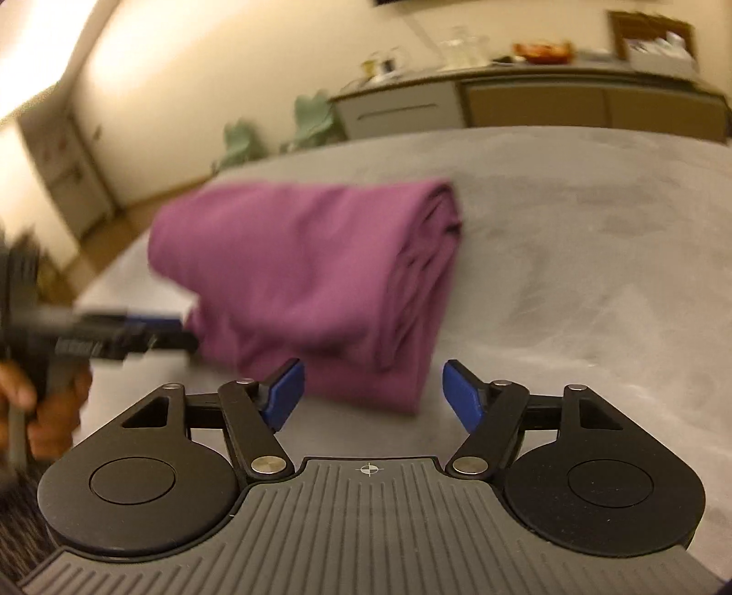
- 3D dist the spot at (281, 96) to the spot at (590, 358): 216 centimeters
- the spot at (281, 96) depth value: 178 centimeters
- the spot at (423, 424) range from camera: 20 centimeters
